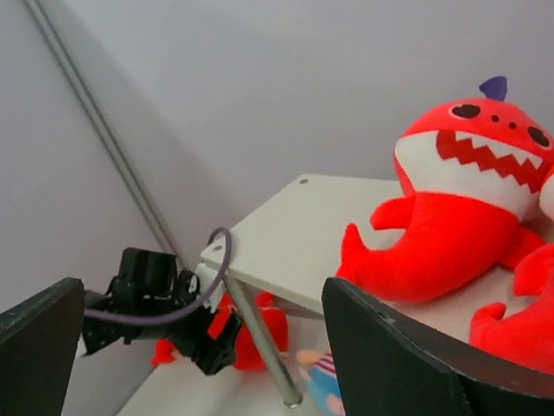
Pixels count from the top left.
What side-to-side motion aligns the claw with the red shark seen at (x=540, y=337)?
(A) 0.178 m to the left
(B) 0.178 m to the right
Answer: B
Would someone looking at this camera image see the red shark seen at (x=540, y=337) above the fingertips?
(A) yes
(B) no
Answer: B
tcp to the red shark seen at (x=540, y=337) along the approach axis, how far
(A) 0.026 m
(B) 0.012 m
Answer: A
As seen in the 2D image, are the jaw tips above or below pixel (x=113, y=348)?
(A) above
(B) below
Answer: A
